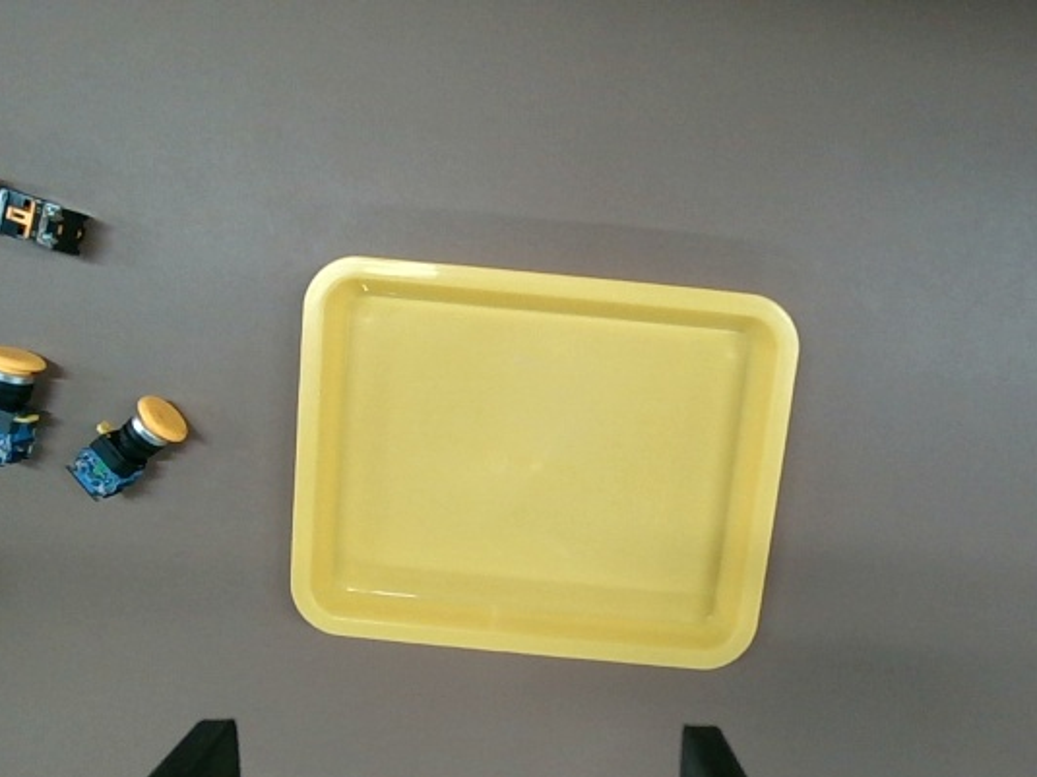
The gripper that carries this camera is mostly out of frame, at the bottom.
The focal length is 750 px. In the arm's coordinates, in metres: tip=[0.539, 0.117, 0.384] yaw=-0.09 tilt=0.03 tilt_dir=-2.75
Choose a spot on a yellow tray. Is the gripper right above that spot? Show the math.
Yellow tray: pixel (541, 456)
Spot straight below the gripper: (514, 480)
Gap right in the picture ≈ 0.019 m
Gap up in the picture ≈ 0.018 m
Picture right, in the arm's axes = (cos(yaw), sin(yaw)) = (cos(-0.09), sin(-0.09)) = (0.996, -0.090)
Picture up, in the arm's axes = (-sin(yaw), cos(yaw)) = (0.090, 0.996)
Move = gap right × picture right + gap up × picture up = 0.019 × (0.996, -0.090) + 0.018 × (0.090, 0.996) = (0.021, 0.016) m
Goal = tip + move = (0.539, 0.117) + (0.021, 0.016) = (0.560, 0.133) m
Distance to move = √(0.021² + 0.016²) = 0.026 m
Lined up (within 0.02 m)? 0.026 ≥ 0.02, so no
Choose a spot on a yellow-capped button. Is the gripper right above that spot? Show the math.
Yellow-capped button: pixel (161, 417)
Spot straight below the gripper: (514, 480)
Gap right in the picture ≈ -0.246 m
Gap up in the picture ≈ 0.051 m
Picture right, in the arm's axes = (cos(yaw), sin(yaw)) = (cos(-0.09), sin(-0.09)) = (0.996, -0.090)
Picture up, in the arm's axes = (-sin(yaw), cos(yaw)) = (0.090, 0.996)
Move = gap right × picture right + gap up × picture up = -0.246 × (0.996, -0.090) + 0.051 × (0.090, 0.996) = (-0.240, 0.073) m
Goal = tip + move = (0.539, 0.117) + (-0.240, 0.073) = (0.299, 0.190) m
Distance to move = √((-0.240)² + 0.073²) = 0.251 m
Lined up (within 0.02 m)? 0.251 ≥ 0.02, so no
